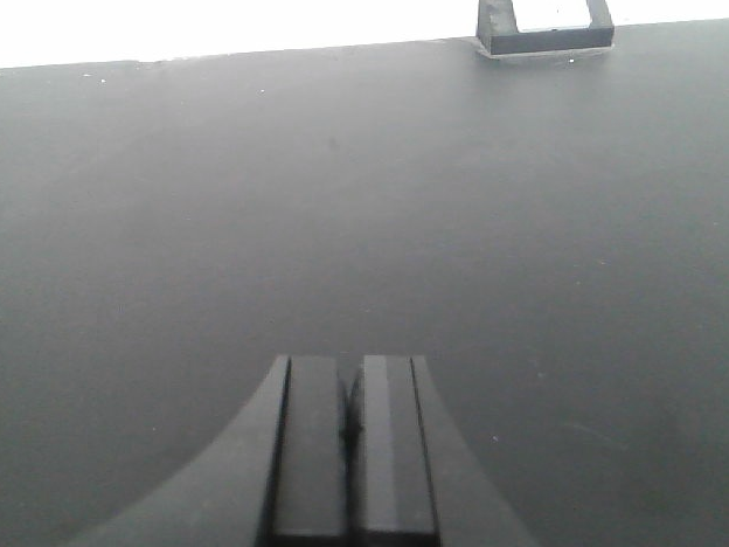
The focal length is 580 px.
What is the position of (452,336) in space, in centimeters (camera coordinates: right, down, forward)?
(4.9, 3.4, 32.1)

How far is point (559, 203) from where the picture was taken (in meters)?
0.425

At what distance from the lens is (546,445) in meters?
0.259

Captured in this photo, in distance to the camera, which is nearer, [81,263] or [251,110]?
[81,263]

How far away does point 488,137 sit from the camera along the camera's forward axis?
0.529 metres

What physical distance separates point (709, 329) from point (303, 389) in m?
0.287

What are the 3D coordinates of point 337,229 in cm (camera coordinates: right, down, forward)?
(-2.0, -3.2, 41.8)

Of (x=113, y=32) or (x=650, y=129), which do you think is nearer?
(x=650, y=129)

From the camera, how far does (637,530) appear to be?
0.237m

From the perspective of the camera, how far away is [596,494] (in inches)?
9.86

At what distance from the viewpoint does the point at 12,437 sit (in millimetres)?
285

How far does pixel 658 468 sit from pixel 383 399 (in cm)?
21.5

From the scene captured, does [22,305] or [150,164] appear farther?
[150,164]

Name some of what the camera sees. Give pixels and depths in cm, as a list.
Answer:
- socket [546, 20]: 74.8 cm

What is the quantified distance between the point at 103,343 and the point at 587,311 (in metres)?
0.275

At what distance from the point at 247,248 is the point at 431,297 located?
0.453 ft

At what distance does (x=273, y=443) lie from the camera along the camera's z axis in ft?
0.284

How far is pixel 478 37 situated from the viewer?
0.801 meters
